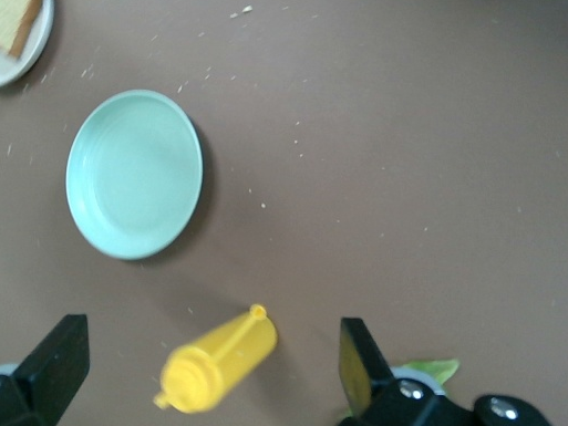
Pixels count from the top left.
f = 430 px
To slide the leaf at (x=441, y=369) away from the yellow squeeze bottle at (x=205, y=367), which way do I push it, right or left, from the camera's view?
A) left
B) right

B)

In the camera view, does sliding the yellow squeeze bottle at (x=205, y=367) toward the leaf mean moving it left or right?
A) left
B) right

B)

